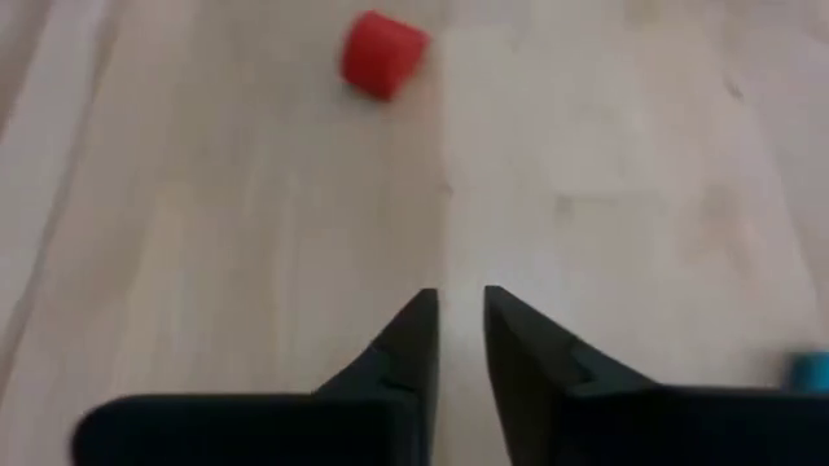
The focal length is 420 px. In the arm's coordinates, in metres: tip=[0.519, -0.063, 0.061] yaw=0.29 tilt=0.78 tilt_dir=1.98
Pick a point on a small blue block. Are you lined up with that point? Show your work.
Small blue block: at (810, 364)
Spot straight below the gripper: (462, 342)
Gap right in the image ≈ 0.120 m
Gap up in the image ≈ -0.009 m
Image right, in the arm's axes = (cos(yaw), sin(yaw)) = (cos(0.29), sin(0.29)) = (0.958, 0.286)
Image up, in the arm's axes = (-sin(yaw), cos(yaw)) = (-0.286, 0.958)
Move = gap right * image right + gap up * image up = 0.120 * (0.958, 0.286) + (-0.009) * (-0.286, 0.958) = (0.118, 0.026) m
Goal = tip + move = (0.519, -0.063) + (0.118, 0.026) = (0.637, -0.037) m
Length of the move = sqrt(0.118^2 + 0.026^2) = 0.121 m
Lined up (within 0.02 m)? 0.121 >= 0.02, so no
